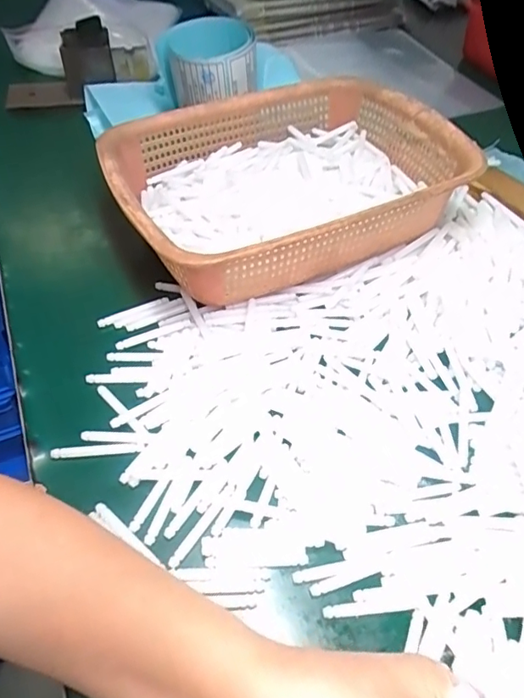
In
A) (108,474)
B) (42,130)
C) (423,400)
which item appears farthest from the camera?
(42,130)

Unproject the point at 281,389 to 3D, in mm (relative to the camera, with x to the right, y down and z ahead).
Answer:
(14, 29, 365)

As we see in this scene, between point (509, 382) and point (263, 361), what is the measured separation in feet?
0.590

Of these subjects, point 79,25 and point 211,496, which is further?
point 79,25

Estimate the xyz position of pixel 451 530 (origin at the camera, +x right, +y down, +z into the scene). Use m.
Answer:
(0.114, 0.109, 0.306)

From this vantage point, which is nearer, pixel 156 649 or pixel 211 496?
pixel 156 649

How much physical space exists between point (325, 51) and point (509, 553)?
697 millimetres

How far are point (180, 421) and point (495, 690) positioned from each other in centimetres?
23.3

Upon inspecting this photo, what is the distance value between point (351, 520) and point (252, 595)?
0.073 m

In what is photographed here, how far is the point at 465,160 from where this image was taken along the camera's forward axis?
0.417 meters

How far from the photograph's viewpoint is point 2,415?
0.883 meters

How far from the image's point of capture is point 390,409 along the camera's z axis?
359 mm

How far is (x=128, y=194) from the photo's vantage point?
381mm

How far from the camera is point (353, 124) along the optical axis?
0.514m

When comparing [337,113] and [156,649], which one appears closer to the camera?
[156,649]

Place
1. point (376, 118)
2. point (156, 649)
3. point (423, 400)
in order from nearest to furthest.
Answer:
point (156, 649) < point (423, 400) < point (376, 118)

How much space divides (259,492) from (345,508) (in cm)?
5.4

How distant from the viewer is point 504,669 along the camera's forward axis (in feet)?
0.871

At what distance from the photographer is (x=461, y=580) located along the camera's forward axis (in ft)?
0.943

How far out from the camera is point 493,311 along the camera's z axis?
1.328ft

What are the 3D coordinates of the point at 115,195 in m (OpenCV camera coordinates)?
(-0.110, -0.116, 0.383)

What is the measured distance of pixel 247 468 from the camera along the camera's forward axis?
330 millimetres

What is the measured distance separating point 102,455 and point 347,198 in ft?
0.994
